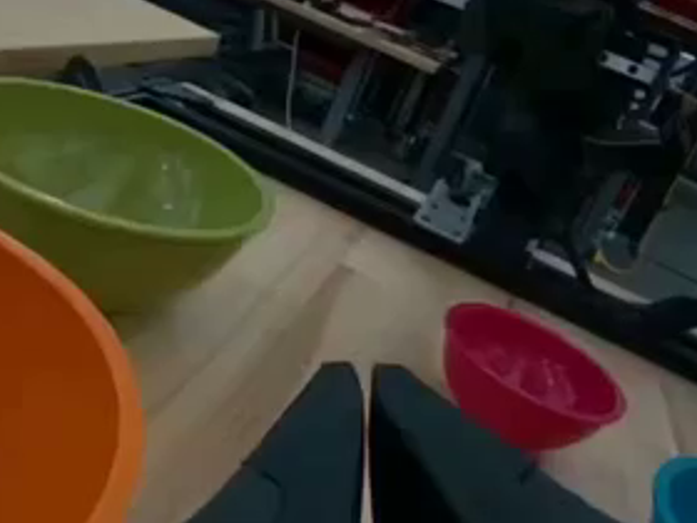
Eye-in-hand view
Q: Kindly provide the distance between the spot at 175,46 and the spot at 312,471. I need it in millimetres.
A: Approx. 955 mm
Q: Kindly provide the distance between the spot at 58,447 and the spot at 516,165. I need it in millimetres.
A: Approx. 542 mm
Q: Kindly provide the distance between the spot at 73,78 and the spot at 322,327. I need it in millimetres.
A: Approx. 361 mm
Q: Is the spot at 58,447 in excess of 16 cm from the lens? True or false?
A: True
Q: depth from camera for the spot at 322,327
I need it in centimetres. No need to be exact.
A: Approx. 53 cm
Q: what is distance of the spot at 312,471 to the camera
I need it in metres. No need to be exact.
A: Approx. 0.07 m
